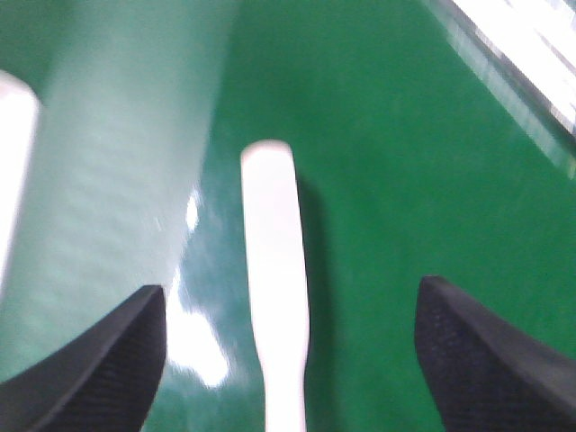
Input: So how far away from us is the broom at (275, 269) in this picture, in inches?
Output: 11.4
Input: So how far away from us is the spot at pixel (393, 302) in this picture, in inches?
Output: 13.0
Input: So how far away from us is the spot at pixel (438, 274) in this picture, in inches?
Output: 13.1
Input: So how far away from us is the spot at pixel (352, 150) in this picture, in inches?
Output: 14.7
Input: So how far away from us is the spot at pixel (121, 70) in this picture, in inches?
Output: 16.4
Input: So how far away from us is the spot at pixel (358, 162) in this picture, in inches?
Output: 14.6
